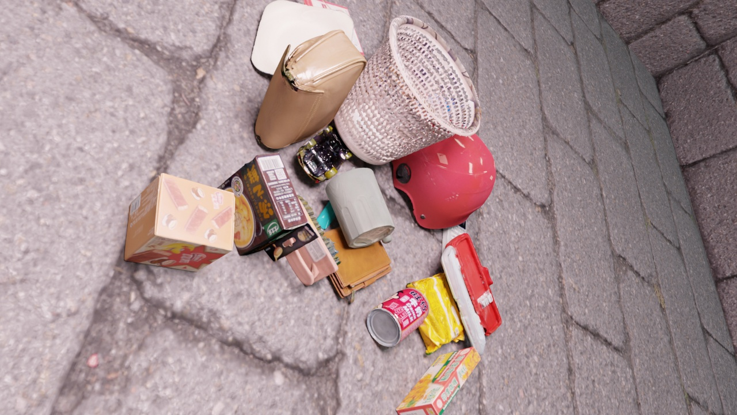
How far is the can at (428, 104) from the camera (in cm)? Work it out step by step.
Endpoints: (405, 89), (451, 111)
Real size ~ 11.3 cm
Size in pixels = sqrt((451 - 405)**2 + (111 - 89)**2) = 51 px
Focal length ~ 530 px
Depth = focal length * real size / size in pixels = 530 * 11.3 / 51 = 117.4 cm
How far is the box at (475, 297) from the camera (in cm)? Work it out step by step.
Endpoints: (444, 230), (485, 345)
Real size ~ 23.1 cm
Size in pixels = sqrt((485 - 444)**2 + (345 - 230)**2) = 122 px
Depth = focal length * real size / size in pixels = 530 * 23.1 / 122 = 100.4 cm
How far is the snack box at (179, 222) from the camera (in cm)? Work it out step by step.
Endpoints: (127, 223), (234, 224)
Real size ~ 12.9 cm
Size in pixels = sqrt((234 - 127)**2 + (224 - 223)**2) = 107 px
Depth = focal length * real size / size in pixels = 530 * 12.9 / 107 = 63.9 cm
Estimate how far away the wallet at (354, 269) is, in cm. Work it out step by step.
Endpoints: (339, 227), (339, 298)
Real size ~ 11.4 cm
Size in pixels = 298 - 227 = 71 px
Depth = focal length * real size / size in pixels = 530 * 11.4 / 71 = 85.1 cm
